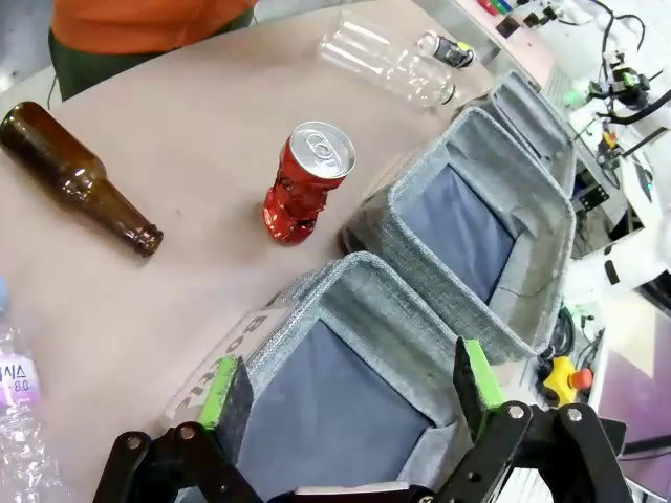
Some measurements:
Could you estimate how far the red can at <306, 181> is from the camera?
27.3cm.

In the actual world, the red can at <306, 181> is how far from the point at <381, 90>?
35.8cm.

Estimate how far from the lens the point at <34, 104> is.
24.6cm.

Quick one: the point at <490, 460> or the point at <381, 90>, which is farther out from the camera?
The point at <381, 90>.

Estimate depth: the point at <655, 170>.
227.4cm.

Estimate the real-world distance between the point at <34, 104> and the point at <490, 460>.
40.1cm.

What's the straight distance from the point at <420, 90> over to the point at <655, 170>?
303.6cm.

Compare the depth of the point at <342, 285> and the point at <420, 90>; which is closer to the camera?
The point at <342, 285>.

